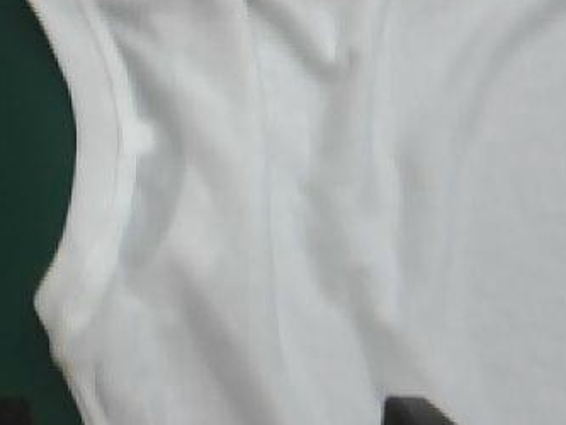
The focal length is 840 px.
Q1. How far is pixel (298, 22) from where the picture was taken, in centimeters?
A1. 36.7 cm from the camera.

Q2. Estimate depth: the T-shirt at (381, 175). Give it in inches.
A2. About 13.8 in.

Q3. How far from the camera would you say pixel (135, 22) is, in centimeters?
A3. 36.5 cm or so.

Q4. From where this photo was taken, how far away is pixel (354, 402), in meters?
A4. Estimated at 0.333 m.

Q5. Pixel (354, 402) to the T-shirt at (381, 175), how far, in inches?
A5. Around 3.6 in.

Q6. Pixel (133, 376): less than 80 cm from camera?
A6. Yes

